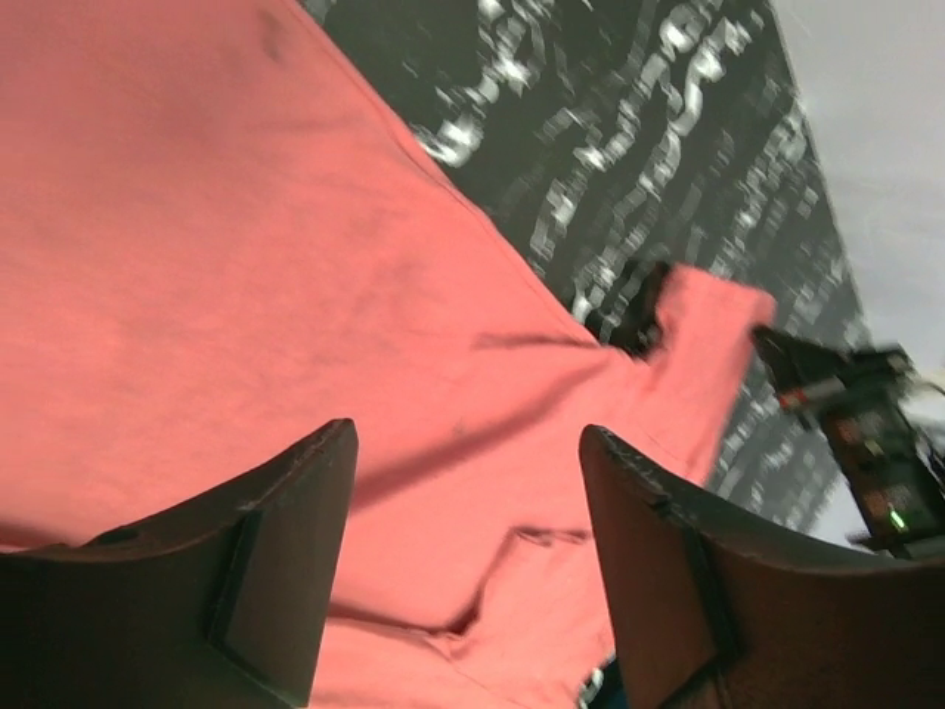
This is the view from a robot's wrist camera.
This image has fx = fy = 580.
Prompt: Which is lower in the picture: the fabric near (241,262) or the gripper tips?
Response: the gripper tips

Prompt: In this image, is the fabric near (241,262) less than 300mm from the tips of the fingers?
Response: yep

